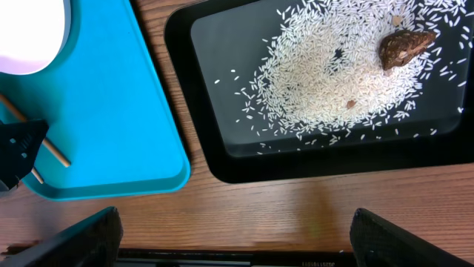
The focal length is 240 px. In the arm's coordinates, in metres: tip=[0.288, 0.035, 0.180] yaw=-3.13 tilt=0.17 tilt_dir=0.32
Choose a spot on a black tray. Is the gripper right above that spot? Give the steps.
Black tray: at (397, 152)
Where the gripper would land: (264, 85)
Gap right in the picture: about 0.143 m
Gap up in the picture: about -0.059 m
Picture right, in the arm's axes = (cos(yaw), sin(yaw)) = (cos(-3.13), sin(-3.13)) = (-1.000, -0.012)
Picture up, in the arm's axes = (-sin(yaw), cos(yaw)) = (0.012, -1.000)
Move = gap right * picture right + gap up * picture up = 0.143 * (-1.000, -0.012) + (-0.059) * (0.012, -1.000) = (-0.144, 0.057) m
Goal = tip + move = (0.288, 0.035) + (-0.144, 0.057) = (0.144, 0.092) m
Length of the move = sqrt((-0.144)^2 + 0.057^2) = 0.155 m
Lined up (within 0.02 m)? 0.155 >= 0.02, so no
